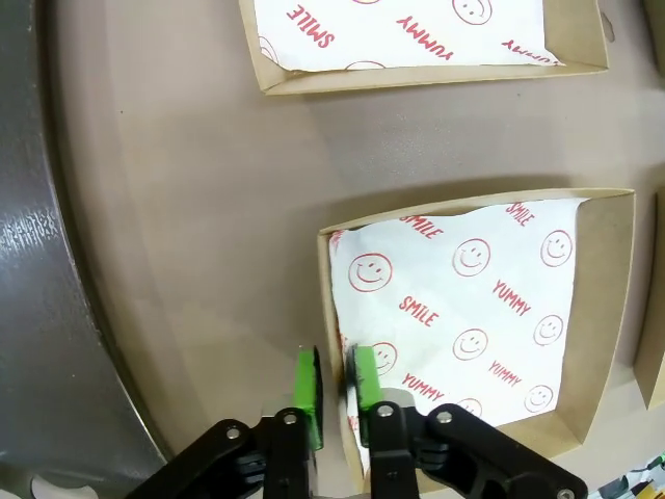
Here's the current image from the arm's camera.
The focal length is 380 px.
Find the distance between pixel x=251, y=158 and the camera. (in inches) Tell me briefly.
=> The depth is 5.6 inches.
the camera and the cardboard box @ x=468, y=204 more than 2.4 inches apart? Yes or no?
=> yes
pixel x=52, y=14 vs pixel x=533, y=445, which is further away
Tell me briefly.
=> That would be pixel x=533, y=445.
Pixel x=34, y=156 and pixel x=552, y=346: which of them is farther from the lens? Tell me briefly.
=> Farther: pixel x=552, y=346
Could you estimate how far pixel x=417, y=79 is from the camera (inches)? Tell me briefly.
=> 4.7 inches from the camera.
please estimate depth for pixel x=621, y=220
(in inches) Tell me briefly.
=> The camera is 5.0 inches from pixel x=621, y=220.
